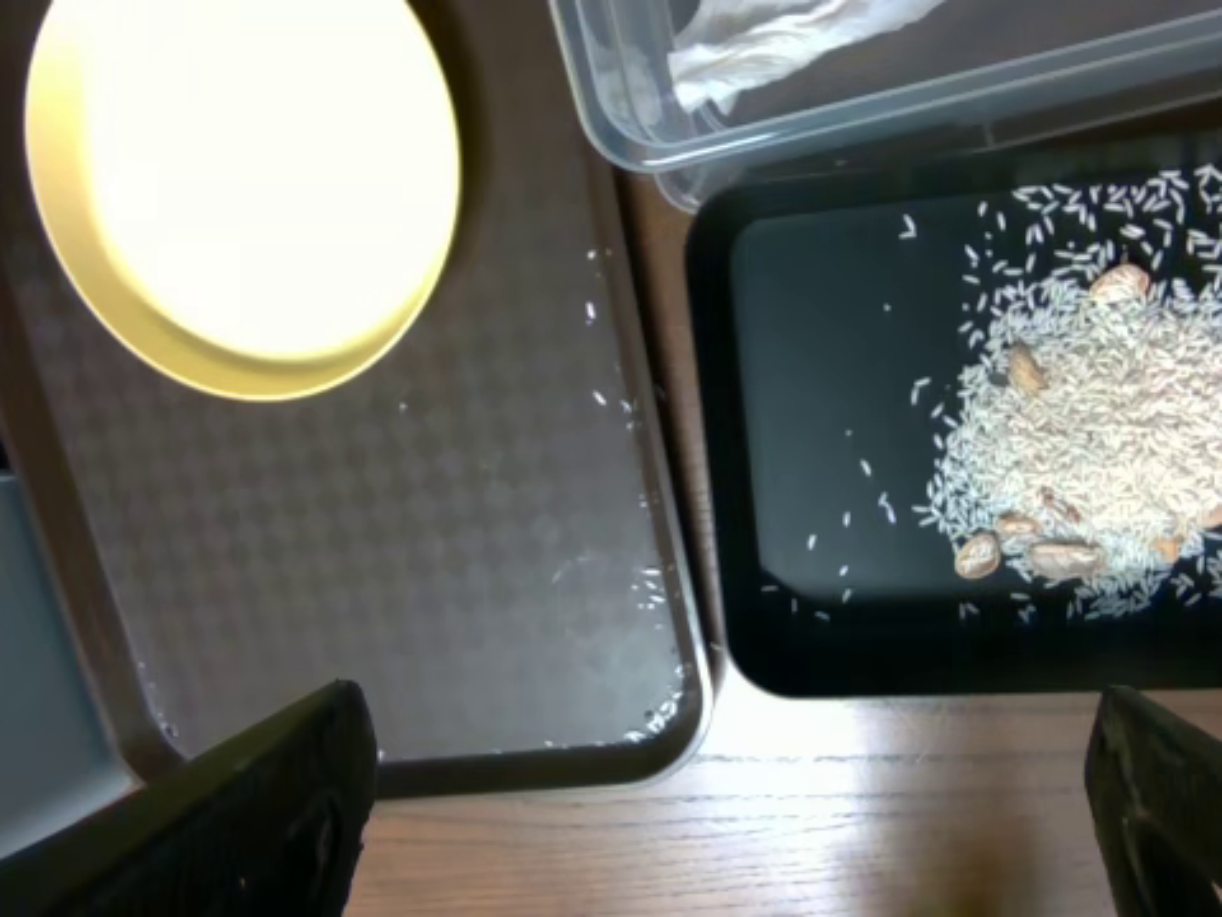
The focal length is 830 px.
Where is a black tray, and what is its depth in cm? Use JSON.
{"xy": [810, 370], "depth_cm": 32.1}
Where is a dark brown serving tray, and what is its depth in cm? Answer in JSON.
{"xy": [403, 533], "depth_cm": 36.2}
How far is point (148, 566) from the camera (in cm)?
38.5
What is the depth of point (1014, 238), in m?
0.30
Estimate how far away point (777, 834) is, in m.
0.37
